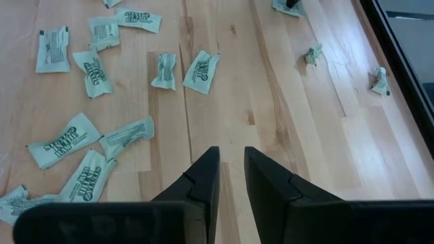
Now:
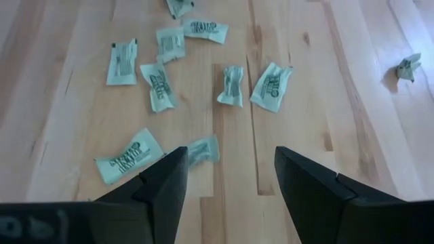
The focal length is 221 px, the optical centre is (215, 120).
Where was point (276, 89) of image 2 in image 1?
[205, 74]
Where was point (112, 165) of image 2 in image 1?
[46, 149]
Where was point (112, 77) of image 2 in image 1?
[41, 65]
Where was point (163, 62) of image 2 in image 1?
[97, 50]
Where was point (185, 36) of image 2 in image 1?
[119, 25]
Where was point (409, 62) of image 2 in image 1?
[312, 49]
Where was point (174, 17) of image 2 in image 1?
[107, 6]
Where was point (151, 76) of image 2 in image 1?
[85, 63]
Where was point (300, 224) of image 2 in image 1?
on the gripper
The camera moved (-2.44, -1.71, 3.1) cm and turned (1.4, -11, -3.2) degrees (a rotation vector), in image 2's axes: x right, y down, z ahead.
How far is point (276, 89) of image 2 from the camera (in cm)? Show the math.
Same point in image 1: (205, 74)
Lens distortion: small
Without the rotation = (205, 74) rotated by (-1.4, 11, 3.2) degrees = (250, 80)
Parallax in x = 250 - 276 = -26 px
Pixels from centre = 250 - 215 = 35 px
Depth = (focal length · move right - pixels from centre · move ahead) / parallax = (221 · (-2.44) - 35 · 3.1) / (-26) = (-539.24 - 108.5) / (-26) = -647.74 / (-26) = 24.9 cm
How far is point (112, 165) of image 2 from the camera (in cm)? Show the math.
Same point in image 1: (46, 149)
Lens distortion: small
Without the rotation = (46, 149) rotated by (-1.4, 11, 3.2) degrees = (104, 144)
Parallax in y = 144 - 165 = -21 px
Pixels from centre = 144 - 120 = 24 px
Depth = (focal length · move down - pixels from centre · move ahead) / parallax = (221 · (-1.71) - 24 · 3.1) / (-21) = (-377.91 - 74.4) / (-21) = -452.31 / (-21) = 21.5 cm
